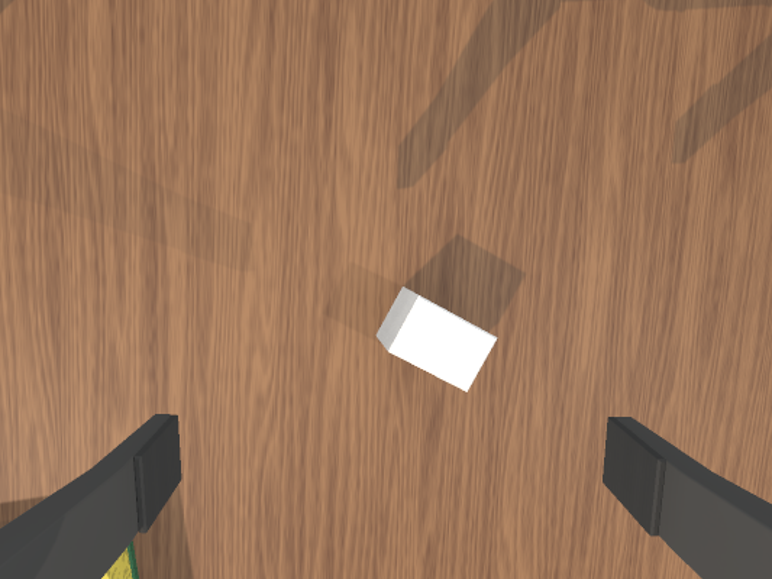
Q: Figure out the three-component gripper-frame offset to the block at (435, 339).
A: right: 23 mm; up: 6 mm; forward: 79 mm
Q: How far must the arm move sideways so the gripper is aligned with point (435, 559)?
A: right: 30 mm
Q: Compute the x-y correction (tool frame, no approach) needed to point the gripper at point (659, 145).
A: right: 136 mm; up: 88 mm
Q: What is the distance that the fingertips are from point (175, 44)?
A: about 181 mm
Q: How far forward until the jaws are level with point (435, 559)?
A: about 107 mm
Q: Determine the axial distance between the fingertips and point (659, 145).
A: about 128 mm
